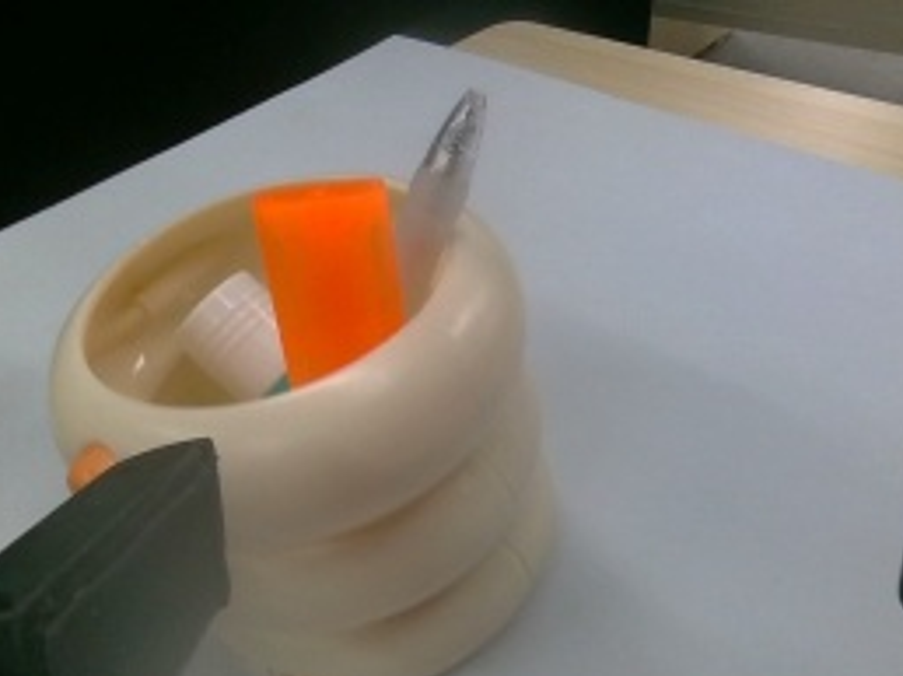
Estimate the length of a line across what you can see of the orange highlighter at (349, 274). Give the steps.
Physical size ≈ 2.2 cm
Edges: (272, 290), (392, 266)
Apparent size = sqrt((392 - 272)^2 + (290 - 266)^2) = 122 px
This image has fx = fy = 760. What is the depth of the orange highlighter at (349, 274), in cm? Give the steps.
Distance = focal length * physical size / apparent size = 760 * 2.2 / 122 = 13.7 cm
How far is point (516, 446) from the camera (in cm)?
16.8
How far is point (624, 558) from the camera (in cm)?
21.2
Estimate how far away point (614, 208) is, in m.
0.33
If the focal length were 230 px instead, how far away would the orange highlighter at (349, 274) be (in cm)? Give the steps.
Distance = focal length * physical size / apparent size = 230 * 2.2 / 122 = 4.1 cm
